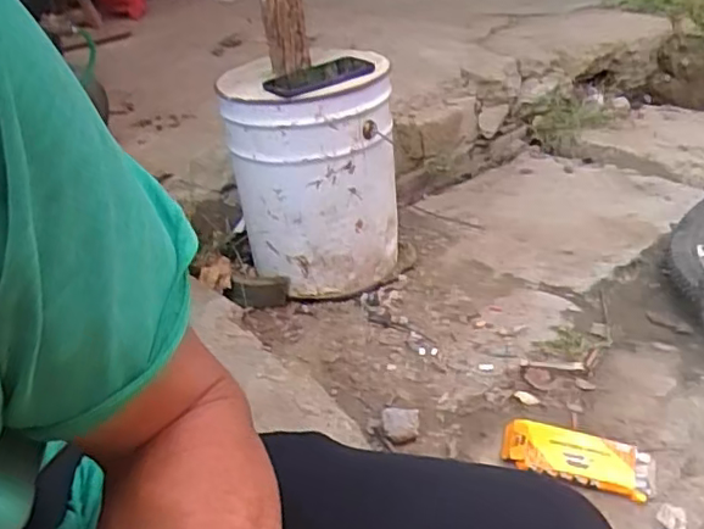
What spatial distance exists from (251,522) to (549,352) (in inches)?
34.19

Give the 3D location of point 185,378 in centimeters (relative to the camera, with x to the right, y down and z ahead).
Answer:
(-8.2, 5.6, 35.2)

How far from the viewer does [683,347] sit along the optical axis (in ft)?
3.740

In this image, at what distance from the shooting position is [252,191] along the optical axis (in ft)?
3.978

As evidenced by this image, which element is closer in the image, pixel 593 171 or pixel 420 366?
pixel 420 366

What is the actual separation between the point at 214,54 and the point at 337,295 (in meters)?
1.208

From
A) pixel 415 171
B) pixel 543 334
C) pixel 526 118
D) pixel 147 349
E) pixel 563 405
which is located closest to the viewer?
pixel 147 349

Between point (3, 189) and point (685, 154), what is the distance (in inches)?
74.40

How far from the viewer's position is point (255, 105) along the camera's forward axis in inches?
44.02

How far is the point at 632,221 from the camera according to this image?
5.006ft

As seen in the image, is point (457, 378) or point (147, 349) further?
point (457, 378)

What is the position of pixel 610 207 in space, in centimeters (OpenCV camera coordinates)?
(58.4, -12.8, 161.1)

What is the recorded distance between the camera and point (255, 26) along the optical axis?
227.9 centimetres

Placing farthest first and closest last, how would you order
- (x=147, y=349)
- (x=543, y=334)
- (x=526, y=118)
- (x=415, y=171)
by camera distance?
1. (x=526, y=118)
2. (x=415, y=171)
3. (x=543, y=334)
4. (x=147, y=349)

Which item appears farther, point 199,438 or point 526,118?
point 526,118

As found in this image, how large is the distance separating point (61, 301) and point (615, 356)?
1014 mm

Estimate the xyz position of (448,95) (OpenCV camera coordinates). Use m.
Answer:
(0.256, -0.446, 1.886)

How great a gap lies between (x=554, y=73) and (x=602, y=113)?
188 millimetres

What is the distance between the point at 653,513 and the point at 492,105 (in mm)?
1334

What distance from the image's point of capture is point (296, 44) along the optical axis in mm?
1147

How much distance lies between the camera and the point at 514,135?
200.9 cm

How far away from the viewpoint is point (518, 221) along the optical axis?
1.515 meters

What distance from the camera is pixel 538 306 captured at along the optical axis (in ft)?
4.089
